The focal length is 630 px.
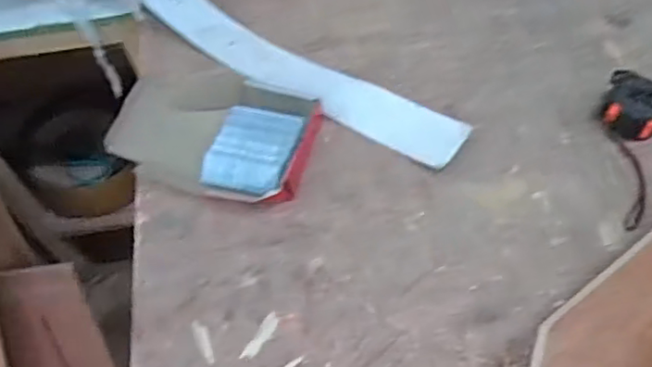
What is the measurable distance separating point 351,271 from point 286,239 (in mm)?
76

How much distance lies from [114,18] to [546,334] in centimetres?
66.1

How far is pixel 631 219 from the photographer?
2.078 ft

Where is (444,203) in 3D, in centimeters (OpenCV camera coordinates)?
(12.4, 2.1, 65.8)

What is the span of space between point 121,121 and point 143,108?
32 mm

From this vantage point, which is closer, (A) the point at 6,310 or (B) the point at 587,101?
(B) the point at 587,101

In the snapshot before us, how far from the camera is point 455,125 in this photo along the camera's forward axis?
67.6 centimetres

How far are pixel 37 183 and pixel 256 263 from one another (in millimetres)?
702

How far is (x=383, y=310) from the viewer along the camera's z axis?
60.2 centimetres

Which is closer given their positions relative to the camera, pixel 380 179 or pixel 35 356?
pixel 380 179

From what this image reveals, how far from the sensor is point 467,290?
1.988 feet

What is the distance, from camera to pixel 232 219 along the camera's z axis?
0.658 meters

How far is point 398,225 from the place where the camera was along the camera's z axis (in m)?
0.648

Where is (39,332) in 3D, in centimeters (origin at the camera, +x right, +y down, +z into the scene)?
(-49.7, 25.8, 108.6)

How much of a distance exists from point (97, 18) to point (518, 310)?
2.087 feet

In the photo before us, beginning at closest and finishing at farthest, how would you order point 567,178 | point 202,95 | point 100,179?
1. point 567,178
2. point 202,95
3. point 100,179

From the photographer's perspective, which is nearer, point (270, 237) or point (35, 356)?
point (270, 237)

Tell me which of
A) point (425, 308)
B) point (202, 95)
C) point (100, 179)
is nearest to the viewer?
point (425, 308)

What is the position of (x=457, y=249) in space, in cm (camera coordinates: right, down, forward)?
(13.3, 6.7, 63.0)

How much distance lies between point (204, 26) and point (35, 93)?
0.605 metres

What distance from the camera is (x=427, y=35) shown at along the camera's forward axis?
77.1 centimetres

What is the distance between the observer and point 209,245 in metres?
0.645

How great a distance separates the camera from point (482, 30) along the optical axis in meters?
0.785
